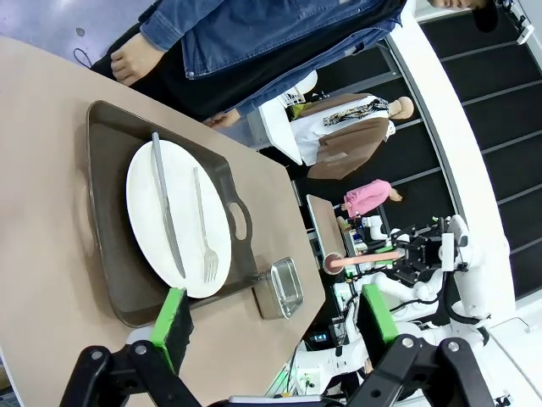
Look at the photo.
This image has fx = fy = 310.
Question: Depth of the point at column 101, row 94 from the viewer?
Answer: 1.2 feet

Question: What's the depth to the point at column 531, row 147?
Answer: 11.2 feet

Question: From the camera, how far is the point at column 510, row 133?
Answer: 11.7 feet

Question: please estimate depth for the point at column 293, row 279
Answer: 2.6 feet

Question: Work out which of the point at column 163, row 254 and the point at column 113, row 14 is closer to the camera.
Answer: the point at column 163, row 254

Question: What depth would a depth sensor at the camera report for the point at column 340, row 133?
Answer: 6.8 feet

